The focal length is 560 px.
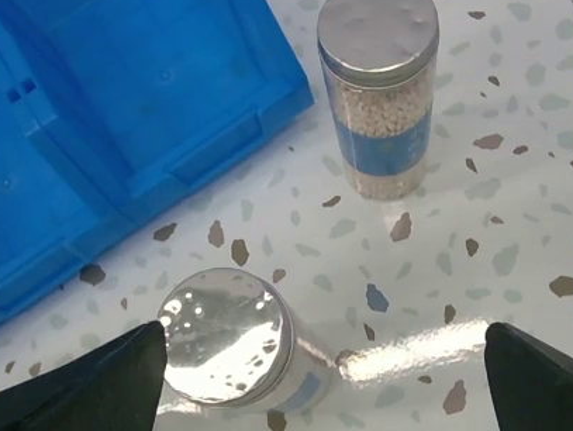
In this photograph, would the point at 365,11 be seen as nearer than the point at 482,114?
Yes

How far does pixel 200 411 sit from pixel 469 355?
18.1 centimetres

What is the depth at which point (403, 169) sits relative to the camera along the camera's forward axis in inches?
13.82

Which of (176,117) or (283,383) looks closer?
(283,383)

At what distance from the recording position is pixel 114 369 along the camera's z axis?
0.382 ft

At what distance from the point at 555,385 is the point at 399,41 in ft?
0.653

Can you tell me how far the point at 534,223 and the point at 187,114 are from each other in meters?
0.271

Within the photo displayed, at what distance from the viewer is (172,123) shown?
1.473 ft

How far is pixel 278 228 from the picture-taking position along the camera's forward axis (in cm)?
40.1

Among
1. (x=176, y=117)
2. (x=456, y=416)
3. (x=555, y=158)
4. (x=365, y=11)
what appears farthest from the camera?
(x=176, y=117)

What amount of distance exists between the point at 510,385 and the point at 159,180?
29.2cm

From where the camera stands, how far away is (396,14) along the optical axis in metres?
0.266

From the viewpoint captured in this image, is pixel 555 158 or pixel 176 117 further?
pixel 176 117

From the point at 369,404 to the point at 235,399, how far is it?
0.154 m

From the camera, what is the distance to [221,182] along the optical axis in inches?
16.73

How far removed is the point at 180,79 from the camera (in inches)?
18.24

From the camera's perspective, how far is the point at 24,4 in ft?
1.581

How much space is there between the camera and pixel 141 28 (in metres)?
0.491

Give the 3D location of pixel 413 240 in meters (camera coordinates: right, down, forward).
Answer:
(0.088, 0.017, 0.378)

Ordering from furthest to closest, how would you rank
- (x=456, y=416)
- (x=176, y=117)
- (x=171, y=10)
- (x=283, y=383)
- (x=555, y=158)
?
(x=171, y=10), (x=176, y=117), (x=555, y=158), (x=456, y=416), (x=283, y=383)

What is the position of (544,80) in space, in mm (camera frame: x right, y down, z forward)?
(189, -98, 402)

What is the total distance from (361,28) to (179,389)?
181mm

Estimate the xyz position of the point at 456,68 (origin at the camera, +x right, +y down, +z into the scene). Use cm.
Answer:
(12.9, -11.0, 42.0)
